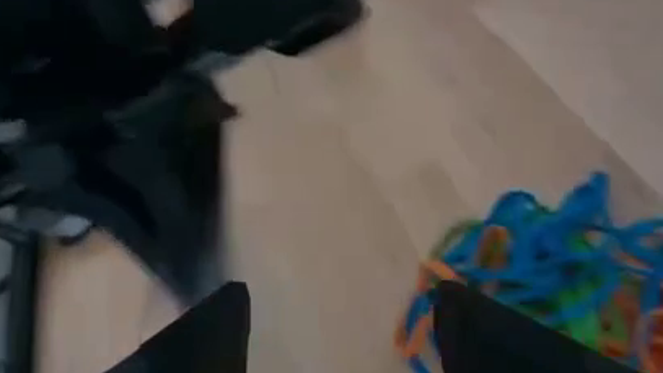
(1) What's the z-distance of pixel (476, 233) from the camera?
Solution: 29.0 centimeters
(2) What's the z-distance of pixel (403, 292) from the camera?
Solution: 32.8 centimeters
(3) What's the z-distance of pixel (346, 196) from the camera?
Solution: 39.0 centimeters
(4) What's the z-distance of pixel (2, 171) from the camera?
Solution: 19.7 centimeters
(5) What's the z-distance of pixel (305, 259) from the camera?
Solution: 37.6 centimeters
(6) What's the z-distance of pixel (338, 179) from the camera?
Solution: 40.2 centimeters
(7) Let me know the depth of pixel (408, 222).
Solution: 35.4 centimeters
